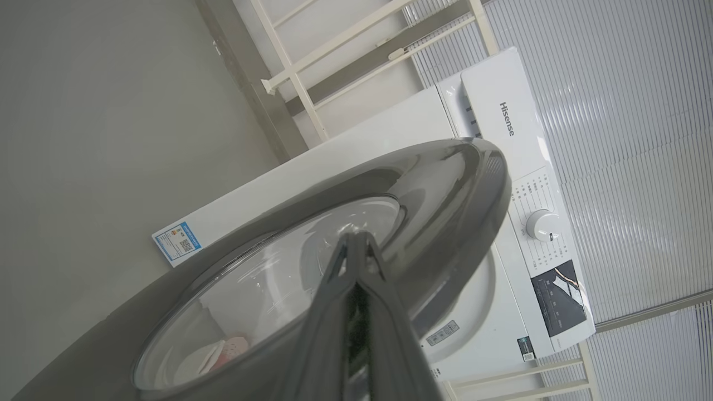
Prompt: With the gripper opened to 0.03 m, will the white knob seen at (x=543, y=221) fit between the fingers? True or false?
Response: False

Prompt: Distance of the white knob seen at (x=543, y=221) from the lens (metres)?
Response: About 0.454 m

